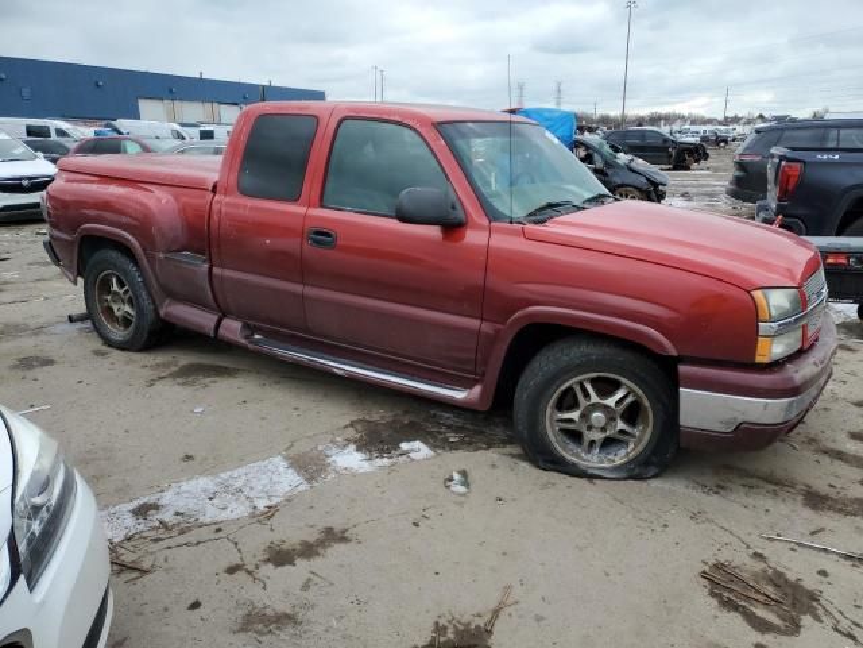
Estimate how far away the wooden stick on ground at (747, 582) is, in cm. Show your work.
Edge pixels: (718, 562), (782, 603)
True size ≈ 30.6 cm
Size in the image = √((782 − 718)² + (603 − 562)²) = 76 px
Focal length ≈ 670 px
Depth = focal length × true size / size in the image = 670 × 30.6 / 76 = 269.8 cm
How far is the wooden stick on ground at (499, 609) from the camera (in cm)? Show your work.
Edge pixels: (512, 586), (486, 632)
True size ≈ 20.1 cm
Size in the image = √((512 − 486)² + (632 − 586)²) = 53 px
Depth = focal length × true size / size in the image = 670 × 20.1 / 53 = 254.1 cm
